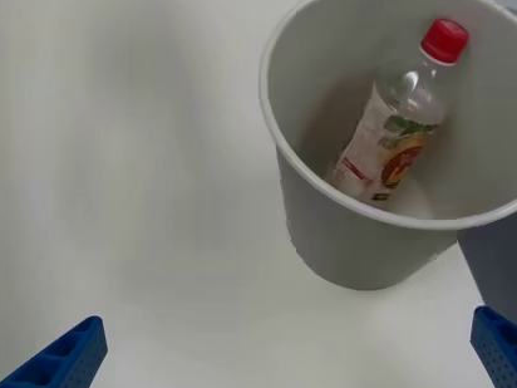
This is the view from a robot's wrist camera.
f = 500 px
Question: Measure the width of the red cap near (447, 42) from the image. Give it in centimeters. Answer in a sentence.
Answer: A grasp on the red cap near (447, 42) requires a jaw opening of about 3.1 centimeters.

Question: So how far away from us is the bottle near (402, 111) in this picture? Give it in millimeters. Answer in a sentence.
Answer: The distance from the camera to the bottle near (402, 111) is 400 millimeters.

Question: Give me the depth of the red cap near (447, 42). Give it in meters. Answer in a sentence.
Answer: From the lens, the red cap near (447, 42) is about 0.373 meters away.

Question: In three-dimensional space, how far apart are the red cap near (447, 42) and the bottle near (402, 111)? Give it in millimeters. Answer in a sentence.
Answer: Taking depth into account, the red cap near (447, 42) and the bottle near (402, 111) are 63 millimeters apart.

